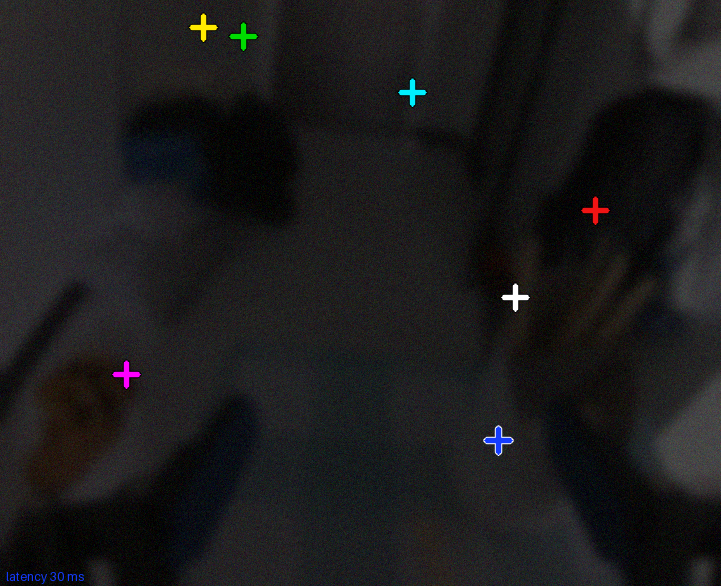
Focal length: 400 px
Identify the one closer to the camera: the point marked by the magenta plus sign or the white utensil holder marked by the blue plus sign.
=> The white utensil holder marked by the blue plus sign
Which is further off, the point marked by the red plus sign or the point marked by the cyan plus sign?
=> The point marked by the cyan plus sign
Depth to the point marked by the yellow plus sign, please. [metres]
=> 1.316 m
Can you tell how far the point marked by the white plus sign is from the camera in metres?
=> 0.216 m
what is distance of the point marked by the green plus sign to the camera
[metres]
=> 1.742 m
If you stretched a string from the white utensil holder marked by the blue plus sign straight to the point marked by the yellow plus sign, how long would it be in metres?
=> 1.786 m
